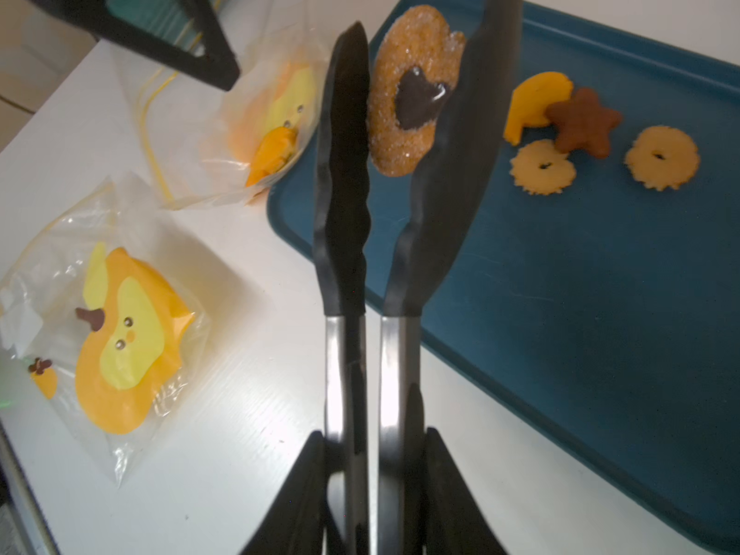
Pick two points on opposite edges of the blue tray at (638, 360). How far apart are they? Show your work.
True span ≈ 27.9 cm
Edges: (596, 470), (723, 63)
Apparent span = sqrt((723 - 596)^2 + (470 - 63)^2) = 426 px
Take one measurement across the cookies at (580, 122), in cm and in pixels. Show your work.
True span ≈ 5.0 cm
Edges: (569, 152), (593, 90)
Apparent span = sqrt((593 - 569)^2 + (152 - 90)^2) = 66 px
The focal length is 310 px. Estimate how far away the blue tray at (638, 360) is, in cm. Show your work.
Distance = focal length * true span / apparent span = 310 * 27.9 / 426 = 20.3 cm
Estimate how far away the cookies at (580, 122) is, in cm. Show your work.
Distance = focal length * true span / apparent span = 310 * 5.0 / 66 = 23.5 cm
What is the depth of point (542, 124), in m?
0.24
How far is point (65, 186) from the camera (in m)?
0.35
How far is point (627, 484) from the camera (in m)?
0.18
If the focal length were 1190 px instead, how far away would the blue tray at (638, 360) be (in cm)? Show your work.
Distance = focal length * true span / apparent span = 1190 * 27.9 / 426 = 77.9 cm
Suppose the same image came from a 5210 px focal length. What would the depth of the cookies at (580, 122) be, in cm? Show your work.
Distance = focal length * true span / apparent span = 5210 * 5.0 / 66 = 394.7 cm
